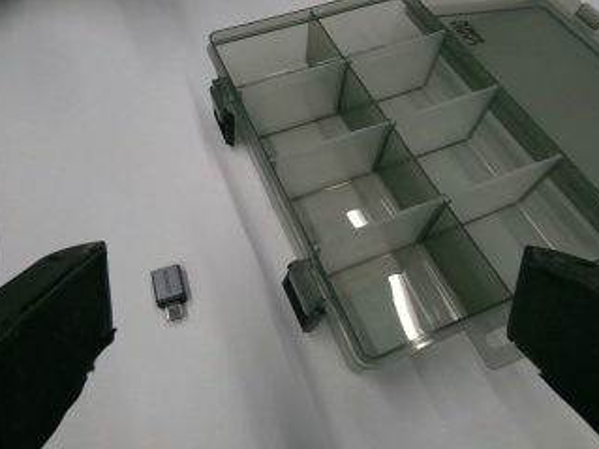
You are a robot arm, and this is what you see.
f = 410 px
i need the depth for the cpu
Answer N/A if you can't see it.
N/A
Is the separation between the spot at pixel (119, 357) and the camera under 8.9 centimeters? Reply YES or NO.
NO.
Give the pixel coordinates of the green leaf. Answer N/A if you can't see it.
N/A
Tell me how far into the scene the spot at pixel (318, 301) sits, measured from the camera.
It's about 16.8 centimeters away.
